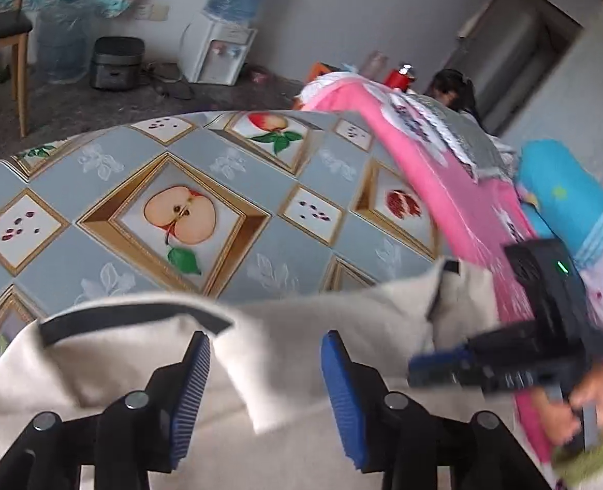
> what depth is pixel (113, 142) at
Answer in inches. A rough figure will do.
11
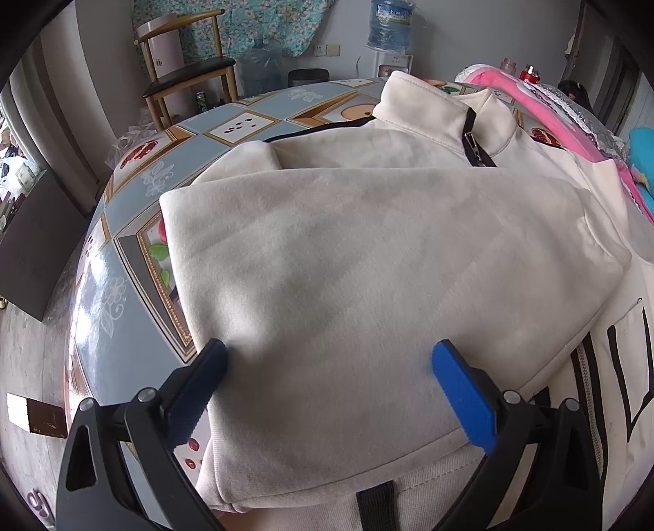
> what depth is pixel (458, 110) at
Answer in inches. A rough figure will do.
7
